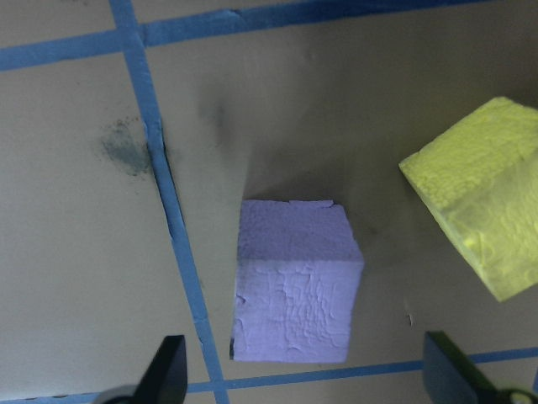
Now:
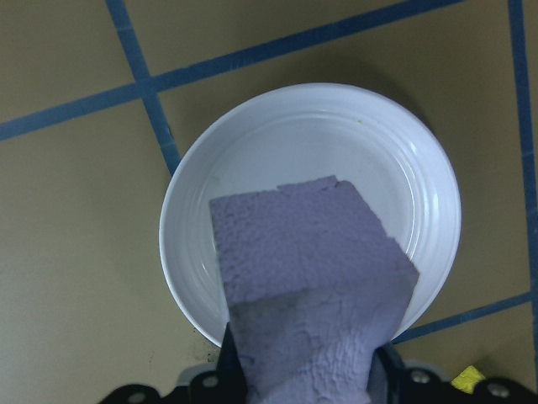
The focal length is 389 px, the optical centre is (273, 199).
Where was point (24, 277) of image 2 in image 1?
out of view
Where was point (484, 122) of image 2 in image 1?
out of view
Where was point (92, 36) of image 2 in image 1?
out of view
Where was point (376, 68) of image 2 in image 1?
out of view
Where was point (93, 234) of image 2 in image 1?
out of view
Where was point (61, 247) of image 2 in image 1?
out of view
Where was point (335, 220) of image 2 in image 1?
moved
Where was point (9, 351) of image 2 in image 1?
out of view
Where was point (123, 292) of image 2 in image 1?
out of view
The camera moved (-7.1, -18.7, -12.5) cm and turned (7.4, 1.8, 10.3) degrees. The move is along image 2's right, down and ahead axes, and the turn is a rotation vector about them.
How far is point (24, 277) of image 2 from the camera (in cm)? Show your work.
In image 1: out of view, so can't triangulate
Depth: about 26.2 cm
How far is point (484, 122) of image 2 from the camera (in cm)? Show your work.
In image 1: out of view, so can't triangulate
Depth: about 26.7 cm
